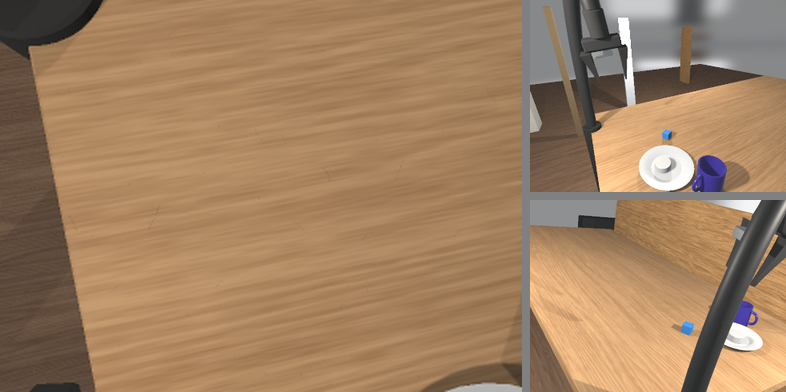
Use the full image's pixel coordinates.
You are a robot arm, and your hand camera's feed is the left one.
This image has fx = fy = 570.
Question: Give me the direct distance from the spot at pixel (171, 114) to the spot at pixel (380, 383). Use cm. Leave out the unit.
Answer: 22.0

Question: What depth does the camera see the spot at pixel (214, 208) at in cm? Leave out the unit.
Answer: 36.8

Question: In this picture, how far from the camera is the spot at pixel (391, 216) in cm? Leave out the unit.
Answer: 37.5

